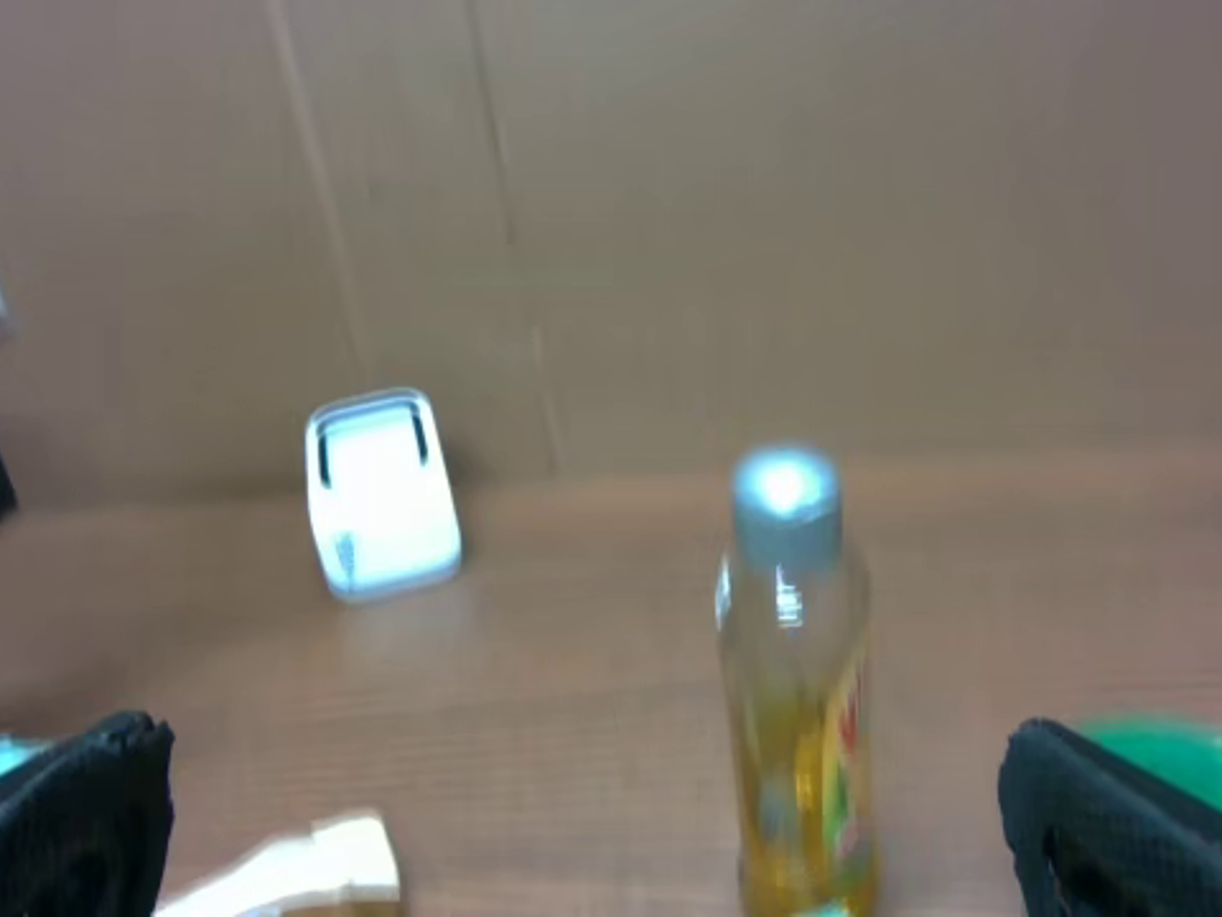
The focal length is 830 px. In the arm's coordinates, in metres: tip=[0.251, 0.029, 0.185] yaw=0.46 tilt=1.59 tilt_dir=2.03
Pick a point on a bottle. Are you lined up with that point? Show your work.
Bottle: at (793, 589)
Going straight down, the gripper lands: below the picture
Error right in the picture ≈ 0.043 m
Error up in the picture ≈ 0.126 m
Picture right, in the arm's axes = (cos(yaw), sin(yaw)) = (cos(0.46), sin(0.46)) = (0.896, 0.444)
Picture up, in the arm's axes = (-sin(yaw), cos(yaw)) = (-0.444, 0.896)
Move = error right × picture right + error up × picture up = 0.043 × (0.896, 0.444) + 0.126 × (-0.444, 0.896) = (-0.017, 0.132) m
New position = tip + move = (0.251, 0.029) + (-0.017, 0.132) = (0.234, 0.161) m
Length of the move = √((-0.017)² + 0.132²) = 0.133 m
Lined up (within 0.02 m)? 0.133 ≥ 0.02, so no
